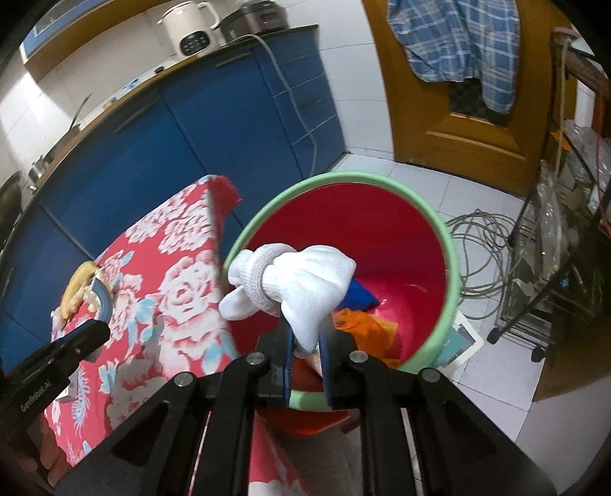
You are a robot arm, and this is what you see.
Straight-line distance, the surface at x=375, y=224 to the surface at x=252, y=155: 68.7 cm.
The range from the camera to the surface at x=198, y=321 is 19.2 cm.
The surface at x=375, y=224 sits 29.4 cm from the camera.
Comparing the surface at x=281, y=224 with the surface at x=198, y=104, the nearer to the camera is the surface at x=281, y=224.
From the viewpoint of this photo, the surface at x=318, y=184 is 27.8 cm away.
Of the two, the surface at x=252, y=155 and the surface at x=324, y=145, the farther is the surface at x=324, y=145.
